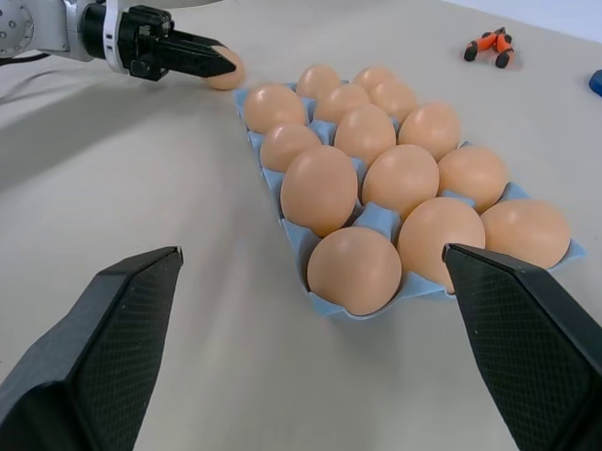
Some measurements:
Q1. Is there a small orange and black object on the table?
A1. Yes, there is one near the back of the table.

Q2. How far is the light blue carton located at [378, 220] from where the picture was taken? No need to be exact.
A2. Its depth is about 198 mm.

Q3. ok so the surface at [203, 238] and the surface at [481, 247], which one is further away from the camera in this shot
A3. The surface at [203, 238] is further away.

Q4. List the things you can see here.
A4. Brown eggs, a blue egg carton, dark gripper fingers, part of another robot arm, a small orange and black object, and a blue object at the edge.

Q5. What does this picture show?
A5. A wrist camera view looks down on a pale table where brown eggs sit in a blue carton, with another gripper at an egg outside it.

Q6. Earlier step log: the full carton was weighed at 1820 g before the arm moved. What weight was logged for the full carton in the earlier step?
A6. 1820 g

